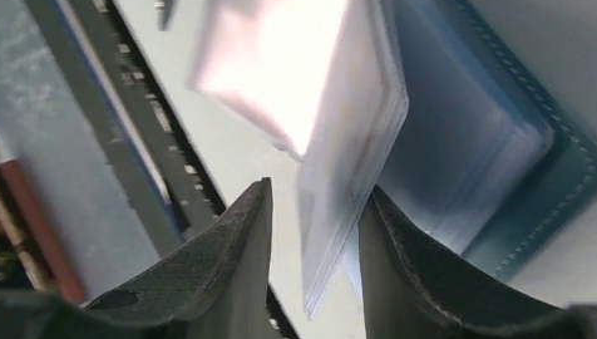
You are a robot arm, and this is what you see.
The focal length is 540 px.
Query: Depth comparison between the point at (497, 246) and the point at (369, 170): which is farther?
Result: The point at (497, 246)
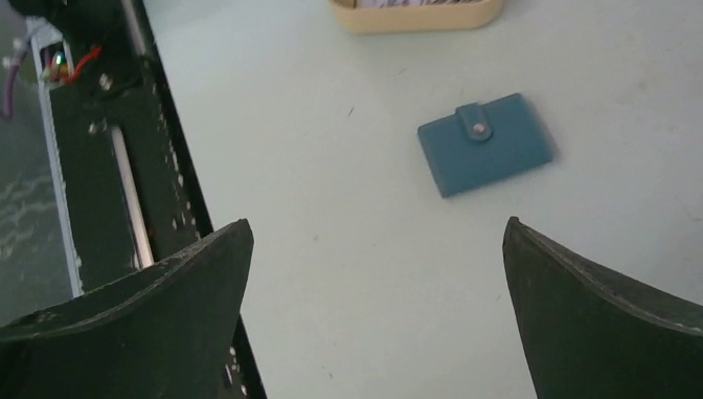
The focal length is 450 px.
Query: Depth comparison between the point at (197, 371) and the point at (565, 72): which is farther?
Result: The point at (565, 72)
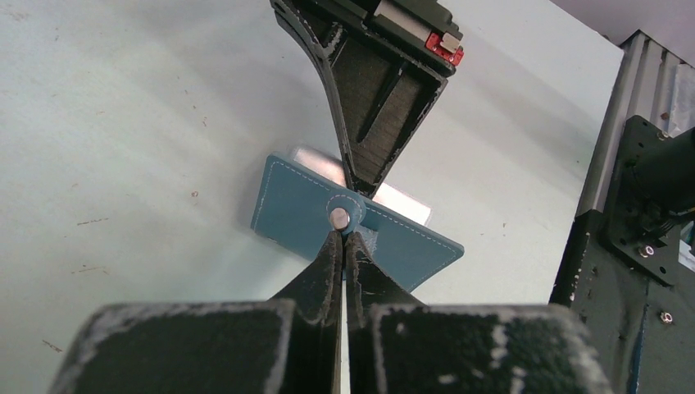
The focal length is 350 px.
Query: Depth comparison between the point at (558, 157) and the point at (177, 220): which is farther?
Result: The point at (558, 157)
